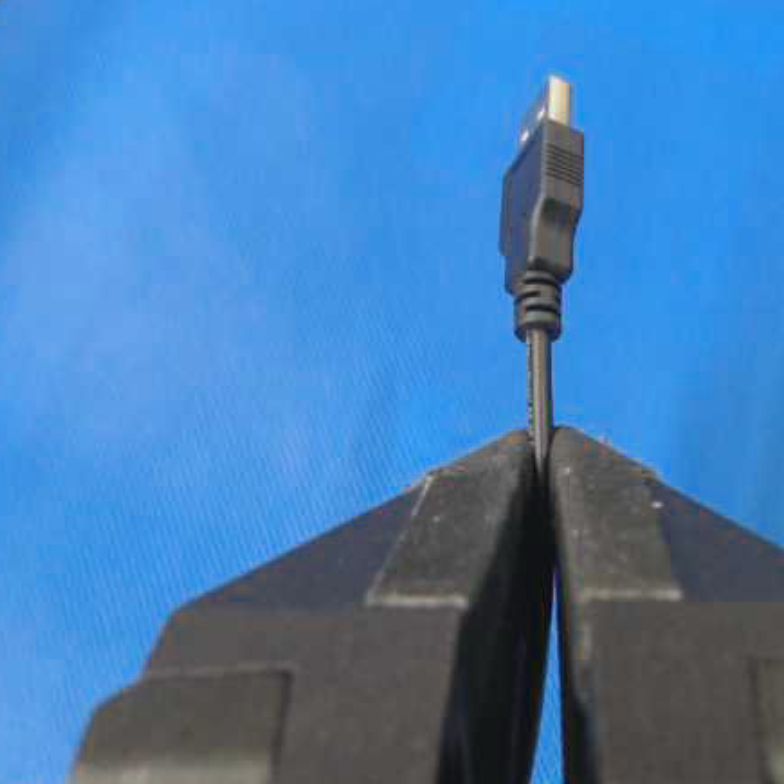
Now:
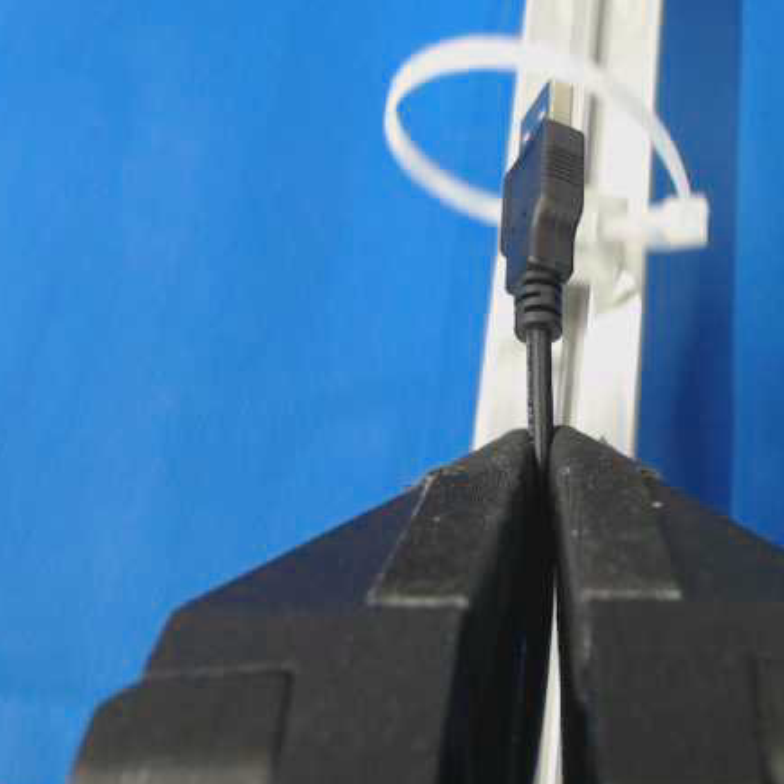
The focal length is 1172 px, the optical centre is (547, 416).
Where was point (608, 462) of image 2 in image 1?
on the gripper
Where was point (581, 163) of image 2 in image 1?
moved
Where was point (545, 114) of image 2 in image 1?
moved
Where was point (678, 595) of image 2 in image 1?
on the gripper
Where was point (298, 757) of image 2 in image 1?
on the gripper
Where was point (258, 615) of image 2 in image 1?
on the gripper
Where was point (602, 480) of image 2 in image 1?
on the gripper
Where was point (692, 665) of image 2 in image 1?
on the gripper
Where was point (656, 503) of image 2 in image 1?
on the gripper
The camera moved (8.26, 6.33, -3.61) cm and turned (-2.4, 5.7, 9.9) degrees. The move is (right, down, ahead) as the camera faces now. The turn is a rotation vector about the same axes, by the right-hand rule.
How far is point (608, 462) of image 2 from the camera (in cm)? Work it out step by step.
Same point in image 1: it moves with the camera, so can't triangulate
Depth by eye ~ 13.7 cm
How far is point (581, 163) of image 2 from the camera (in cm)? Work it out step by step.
Same point in image 1: it moved, so can't triangulate
Depth by eye ~ 16.0 cm
